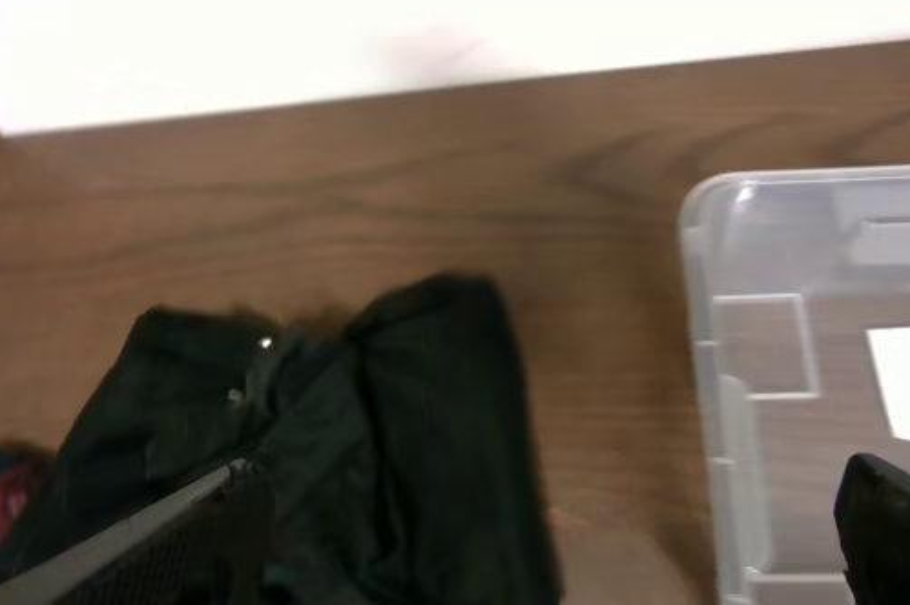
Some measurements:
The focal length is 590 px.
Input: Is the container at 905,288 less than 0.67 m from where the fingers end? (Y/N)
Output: Y
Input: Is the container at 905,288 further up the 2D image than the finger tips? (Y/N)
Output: Y
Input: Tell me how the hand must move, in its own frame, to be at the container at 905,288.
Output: right 24.0 cm, down 10.5 cm, forward 27.5 cm
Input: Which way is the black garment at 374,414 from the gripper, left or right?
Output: left
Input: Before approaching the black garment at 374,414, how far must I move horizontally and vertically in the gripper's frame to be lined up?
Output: left 9.8 cm, down 15.3 cm
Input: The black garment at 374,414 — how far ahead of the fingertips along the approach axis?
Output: ~20.6 cm
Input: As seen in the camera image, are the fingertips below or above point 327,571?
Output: above
